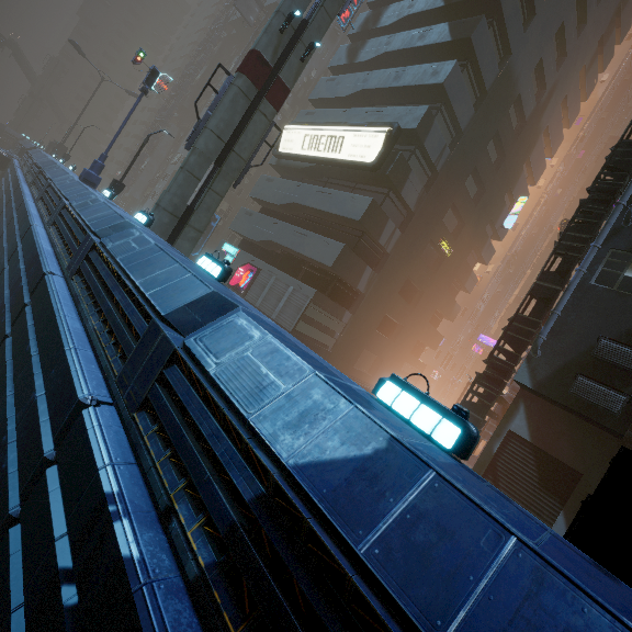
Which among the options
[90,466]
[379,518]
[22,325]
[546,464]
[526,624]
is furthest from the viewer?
[546,464]

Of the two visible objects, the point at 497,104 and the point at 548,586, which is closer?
the point at 548,586

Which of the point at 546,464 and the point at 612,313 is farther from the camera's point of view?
the point at 546,464

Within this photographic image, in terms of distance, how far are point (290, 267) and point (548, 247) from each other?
143 ft

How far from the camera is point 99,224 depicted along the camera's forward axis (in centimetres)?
1004

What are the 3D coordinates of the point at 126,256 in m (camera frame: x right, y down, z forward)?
(-4.24, -1.35, 7.77)

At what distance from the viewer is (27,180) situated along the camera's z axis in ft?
75.4

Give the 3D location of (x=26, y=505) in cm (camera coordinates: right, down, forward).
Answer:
(-393, 257, 483)

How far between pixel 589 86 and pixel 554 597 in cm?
4260

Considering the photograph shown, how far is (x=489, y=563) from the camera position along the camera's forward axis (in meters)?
2.43

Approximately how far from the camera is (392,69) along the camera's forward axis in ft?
72.9

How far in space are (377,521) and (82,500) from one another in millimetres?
3413

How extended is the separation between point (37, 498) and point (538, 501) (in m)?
13.4

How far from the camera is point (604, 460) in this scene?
1102 centimetres

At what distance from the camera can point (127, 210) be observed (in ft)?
173

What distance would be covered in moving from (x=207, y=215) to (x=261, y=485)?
1355cm

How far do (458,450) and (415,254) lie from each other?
70.5ft

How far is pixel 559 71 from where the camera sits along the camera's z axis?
2642 cm

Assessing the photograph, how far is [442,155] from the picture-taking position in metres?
21.6

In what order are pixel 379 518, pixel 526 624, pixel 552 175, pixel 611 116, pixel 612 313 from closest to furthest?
pixel 526 624, pixel 379 518, pixel 612 313, pixel 552 175, pixel 611 116

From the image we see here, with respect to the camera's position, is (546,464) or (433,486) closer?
(433,486)

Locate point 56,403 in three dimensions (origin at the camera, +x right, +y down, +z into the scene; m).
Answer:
(-4.04, 1.35, 5.48)

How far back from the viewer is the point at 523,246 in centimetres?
4666
